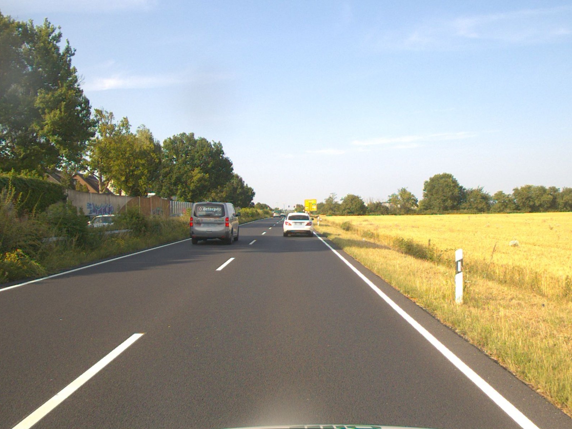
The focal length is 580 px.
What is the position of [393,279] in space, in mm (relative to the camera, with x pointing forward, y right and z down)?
(12754, 2381, 1381)

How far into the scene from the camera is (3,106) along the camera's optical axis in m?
47.3

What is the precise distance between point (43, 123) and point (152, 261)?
33.4 meters

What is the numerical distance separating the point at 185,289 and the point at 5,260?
4.40m

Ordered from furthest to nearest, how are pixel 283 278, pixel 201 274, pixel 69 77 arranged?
pixel 69 77
pixel 201 274
pixel 283 278

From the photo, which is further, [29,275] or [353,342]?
[29,275]

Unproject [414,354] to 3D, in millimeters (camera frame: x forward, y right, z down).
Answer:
(6180, 1387, 1441)

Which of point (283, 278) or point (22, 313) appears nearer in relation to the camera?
point (22, 313)

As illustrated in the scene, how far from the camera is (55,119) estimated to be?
4493 cm

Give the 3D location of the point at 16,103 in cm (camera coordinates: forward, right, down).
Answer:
(4962, -2280, -894)

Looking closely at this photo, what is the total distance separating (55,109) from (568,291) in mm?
41563

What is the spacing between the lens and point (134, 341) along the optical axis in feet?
22.3

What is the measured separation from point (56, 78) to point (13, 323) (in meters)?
44.6

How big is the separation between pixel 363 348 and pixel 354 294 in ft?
13.9

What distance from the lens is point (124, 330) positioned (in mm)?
7345

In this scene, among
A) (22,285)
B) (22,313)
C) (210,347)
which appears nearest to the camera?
(210,347)

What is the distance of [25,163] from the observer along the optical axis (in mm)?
48925

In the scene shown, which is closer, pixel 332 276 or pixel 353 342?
pixel 353 342

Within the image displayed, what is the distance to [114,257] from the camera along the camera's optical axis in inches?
723

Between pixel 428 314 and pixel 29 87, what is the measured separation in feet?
157

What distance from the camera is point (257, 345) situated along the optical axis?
6.66m

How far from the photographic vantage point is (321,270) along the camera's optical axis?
1485cm

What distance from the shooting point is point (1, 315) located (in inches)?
336
